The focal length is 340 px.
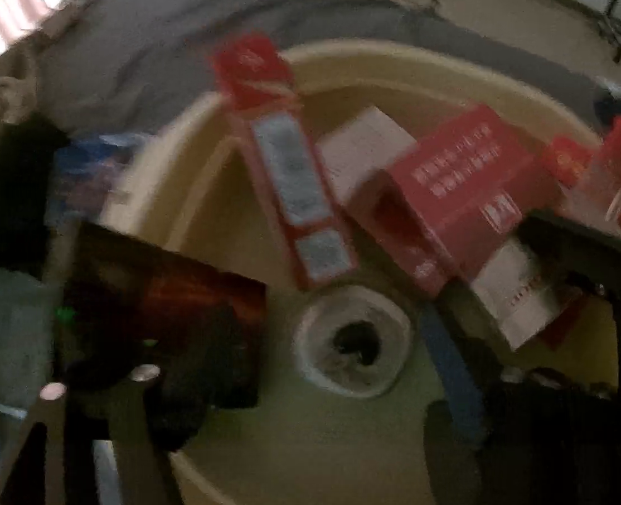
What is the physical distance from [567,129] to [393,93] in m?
0.101

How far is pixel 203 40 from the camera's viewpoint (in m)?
0.222

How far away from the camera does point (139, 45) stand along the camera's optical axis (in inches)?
9.05

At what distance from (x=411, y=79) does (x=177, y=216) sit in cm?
14.1

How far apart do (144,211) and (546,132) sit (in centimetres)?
20.8

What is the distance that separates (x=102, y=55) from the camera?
232mm

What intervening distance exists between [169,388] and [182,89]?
209mm

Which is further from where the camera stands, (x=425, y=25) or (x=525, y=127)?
(x=425, y=25)

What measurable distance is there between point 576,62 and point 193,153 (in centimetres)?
149.1

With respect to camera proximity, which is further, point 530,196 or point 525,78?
point 525,78

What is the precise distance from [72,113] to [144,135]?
101 mm

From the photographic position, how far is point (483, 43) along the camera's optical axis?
8.25 inches

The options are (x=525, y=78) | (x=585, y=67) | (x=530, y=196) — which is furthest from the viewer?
(x=585, y=67)

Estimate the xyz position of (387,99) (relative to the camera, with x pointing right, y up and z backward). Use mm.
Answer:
(41, 81, -167)

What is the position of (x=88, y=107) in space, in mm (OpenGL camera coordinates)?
(-179, 108, -212)

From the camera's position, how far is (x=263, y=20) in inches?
8.77

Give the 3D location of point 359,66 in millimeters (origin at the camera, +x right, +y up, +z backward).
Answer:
(26, 100, -165)

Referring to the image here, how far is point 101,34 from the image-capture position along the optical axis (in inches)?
9.64

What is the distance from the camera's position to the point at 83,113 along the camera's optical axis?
0.210m

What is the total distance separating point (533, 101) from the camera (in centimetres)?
14.2

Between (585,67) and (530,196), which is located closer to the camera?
(530,196)

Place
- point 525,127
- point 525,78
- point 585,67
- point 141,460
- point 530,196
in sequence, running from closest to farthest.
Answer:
point 141,460, point 530,196, point 525,127, point 525,78, point 585,67

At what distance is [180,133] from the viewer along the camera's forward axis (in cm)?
15.7
